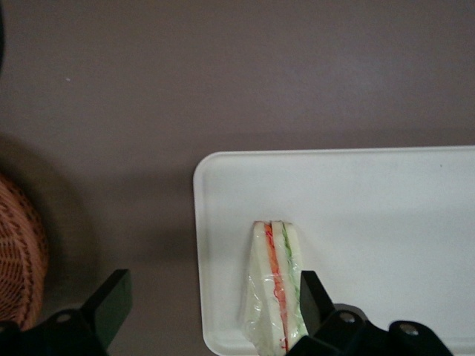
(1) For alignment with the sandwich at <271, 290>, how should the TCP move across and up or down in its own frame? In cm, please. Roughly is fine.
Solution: right 5 centimeters; down 8 centimeters
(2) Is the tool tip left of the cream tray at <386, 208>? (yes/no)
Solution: yes
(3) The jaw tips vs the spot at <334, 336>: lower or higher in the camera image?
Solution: higher
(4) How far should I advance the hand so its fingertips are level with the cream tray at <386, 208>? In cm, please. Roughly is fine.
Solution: 17 centimeters
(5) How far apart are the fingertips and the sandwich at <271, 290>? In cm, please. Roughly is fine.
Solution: 15 centimeters
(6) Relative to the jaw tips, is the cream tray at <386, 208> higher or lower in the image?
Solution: higher
